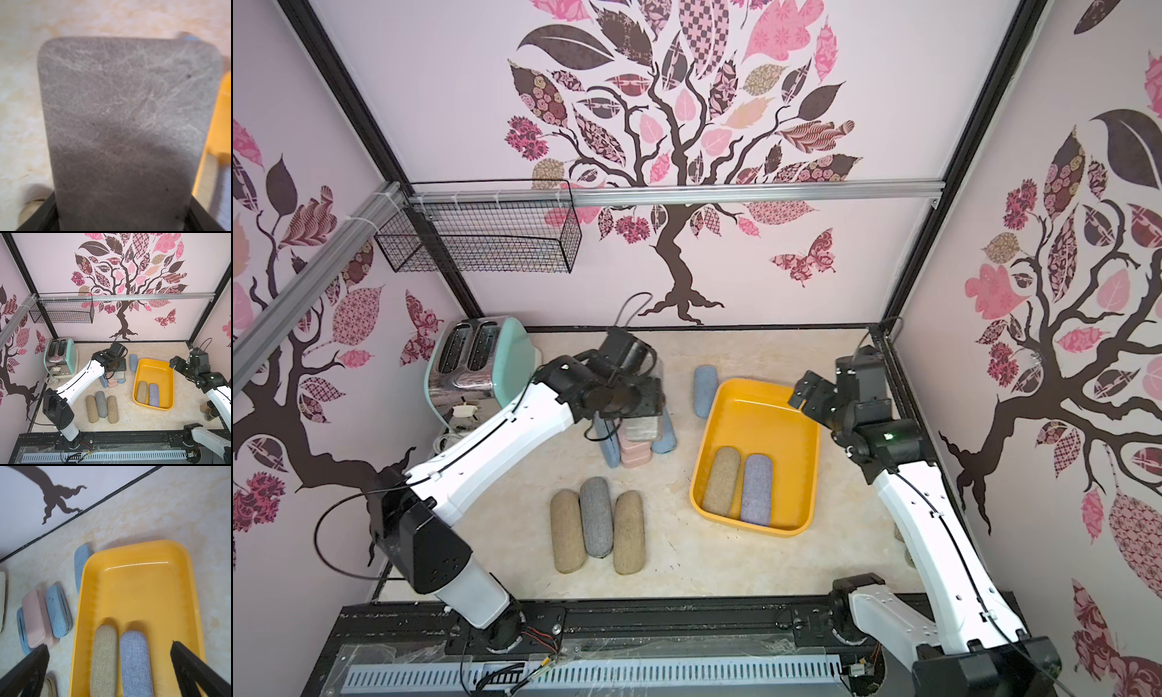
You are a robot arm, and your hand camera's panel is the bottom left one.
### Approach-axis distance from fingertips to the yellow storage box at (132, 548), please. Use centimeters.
25.2 cm

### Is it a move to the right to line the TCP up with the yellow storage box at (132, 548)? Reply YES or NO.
YES

